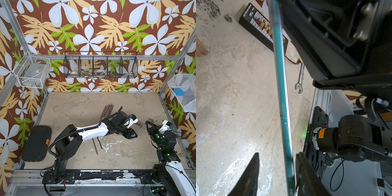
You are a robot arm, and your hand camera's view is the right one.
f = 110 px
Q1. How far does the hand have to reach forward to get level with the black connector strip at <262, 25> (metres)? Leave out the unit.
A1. 0.280

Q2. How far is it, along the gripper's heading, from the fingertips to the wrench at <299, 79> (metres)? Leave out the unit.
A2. 0.288

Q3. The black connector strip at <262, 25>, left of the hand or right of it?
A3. left

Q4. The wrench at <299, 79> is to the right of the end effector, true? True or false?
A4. true

